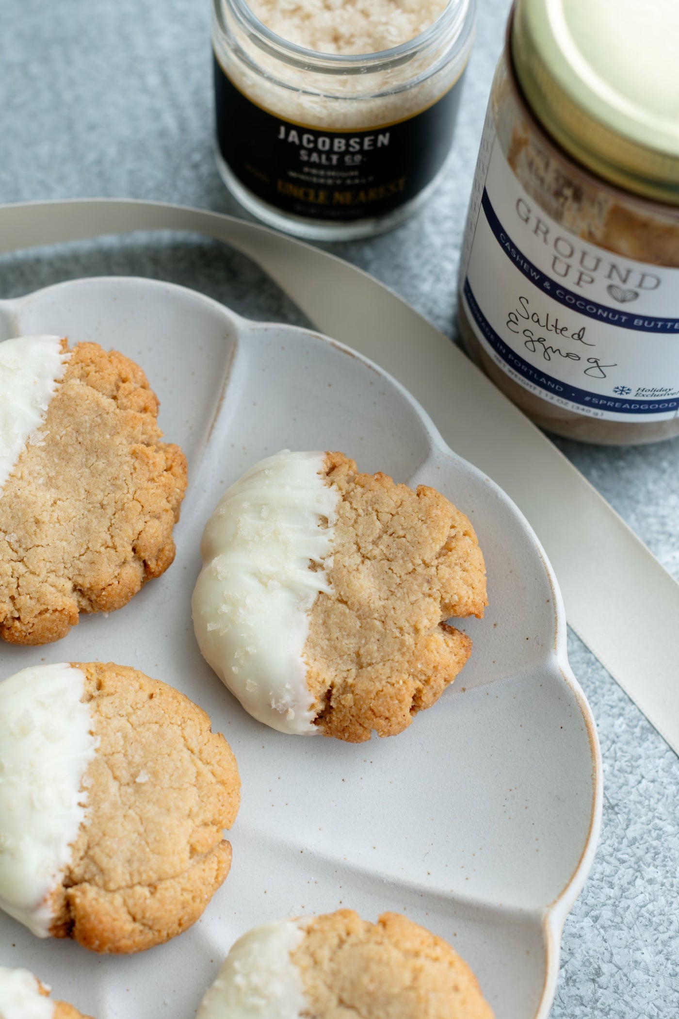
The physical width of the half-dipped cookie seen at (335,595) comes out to 6.9 centimetres.
